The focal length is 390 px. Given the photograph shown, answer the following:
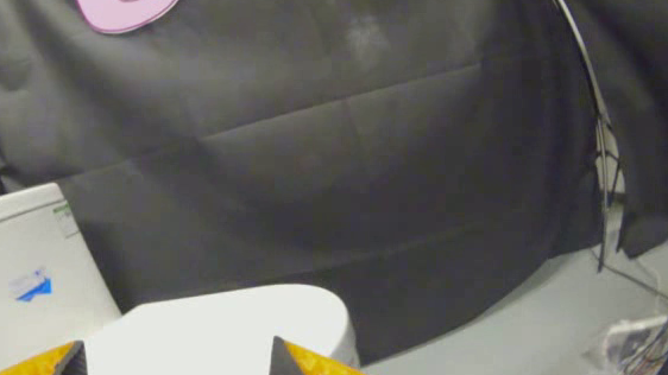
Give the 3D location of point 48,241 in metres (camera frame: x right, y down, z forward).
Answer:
(-0.451, 0.102, 0.498)

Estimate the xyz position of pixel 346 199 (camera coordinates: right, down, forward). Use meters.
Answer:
(0.027, 0.029, 0.806)

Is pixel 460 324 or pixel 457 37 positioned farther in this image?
pixel 460 324

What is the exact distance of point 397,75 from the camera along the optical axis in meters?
0.78

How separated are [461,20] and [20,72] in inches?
41.18

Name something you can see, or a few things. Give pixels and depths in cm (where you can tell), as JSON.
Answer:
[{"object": "tank", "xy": [1, 279], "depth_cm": 38.8}, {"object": "floor", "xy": [489, 350], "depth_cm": 77.5}, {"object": "toilet lid", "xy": [209, 356]}]

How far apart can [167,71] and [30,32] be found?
40.3 centimetres

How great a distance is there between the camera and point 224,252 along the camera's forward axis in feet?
2.59

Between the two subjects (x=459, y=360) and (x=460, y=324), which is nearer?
(x=459, y=360)

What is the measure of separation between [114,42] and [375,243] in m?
0.76

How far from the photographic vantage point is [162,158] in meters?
0.75

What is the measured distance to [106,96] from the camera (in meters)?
0.71

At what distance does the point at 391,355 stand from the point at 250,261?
17.68 inches

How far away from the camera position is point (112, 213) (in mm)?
744

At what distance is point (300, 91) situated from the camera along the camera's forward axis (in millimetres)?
763

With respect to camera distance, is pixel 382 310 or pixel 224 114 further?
pixel 382 310

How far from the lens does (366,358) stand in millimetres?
879

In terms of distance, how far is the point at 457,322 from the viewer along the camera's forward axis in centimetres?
90.0
